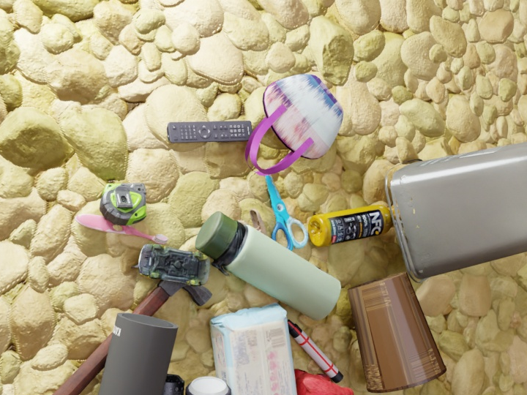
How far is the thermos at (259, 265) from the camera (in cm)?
101.4
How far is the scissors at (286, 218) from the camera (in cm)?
106.5
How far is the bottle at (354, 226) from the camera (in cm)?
111.0
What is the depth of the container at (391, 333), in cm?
109.0
